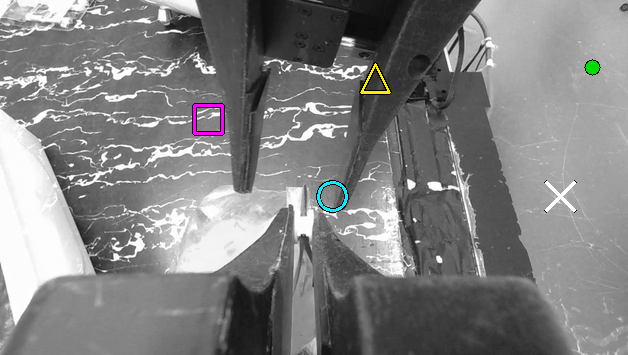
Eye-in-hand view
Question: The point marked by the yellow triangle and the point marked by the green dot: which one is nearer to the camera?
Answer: The point marked by the yellow triangle.

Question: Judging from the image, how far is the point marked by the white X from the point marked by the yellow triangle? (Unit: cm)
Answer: 36.9 centimetres.

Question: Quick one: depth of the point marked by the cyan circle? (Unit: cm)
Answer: 39.7 centimetres.

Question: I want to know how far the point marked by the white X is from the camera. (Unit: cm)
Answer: 37.5 centimetres.

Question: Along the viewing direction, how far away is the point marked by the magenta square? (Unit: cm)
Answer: 46.6 centimetres.

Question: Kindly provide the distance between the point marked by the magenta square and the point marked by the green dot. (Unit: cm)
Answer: 55.7 centimetres.

